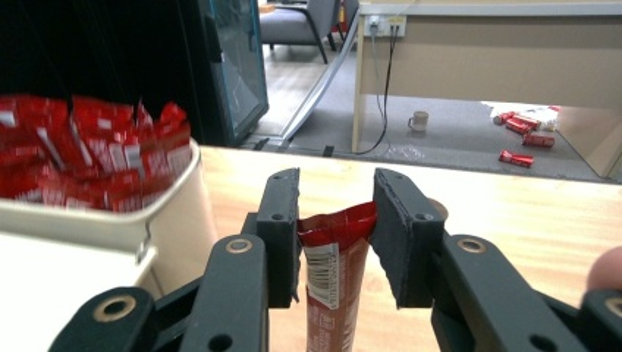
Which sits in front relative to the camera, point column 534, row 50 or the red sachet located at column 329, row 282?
Of point column 534, row 50 and the red sachet located at column 329, row 282, the camera is closer to the red sachet located at column 329, row 282.

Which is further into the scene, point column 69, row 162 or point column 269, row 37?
Given point column 69, row 162 and point column 269, row 37, the farther one from the lens is point column 269, row 37.

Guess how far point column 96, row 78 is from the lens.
The camera depth at point column 96, row 78 is 1.308 m.

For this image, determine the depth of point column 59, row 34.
Point column 59, row 34 is at a depth of 1.142 m.

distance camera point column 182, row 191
As far as I can tell, point column 182, row 191 is 0.154 m from the camera.

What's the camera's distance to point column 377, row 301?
Point column 377, row 301 is at a depth of 0.249 m.

